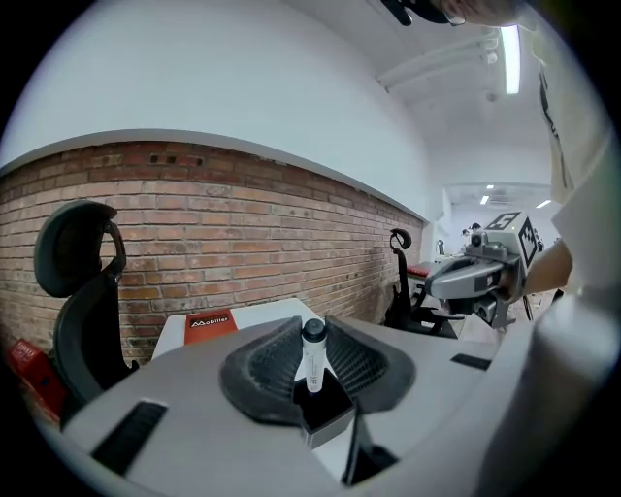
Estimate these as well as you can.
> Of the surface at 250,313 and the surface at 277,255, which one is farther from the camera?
The surface at 277,255.
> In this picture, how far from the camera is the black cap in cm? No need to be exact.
~10 centimetres.
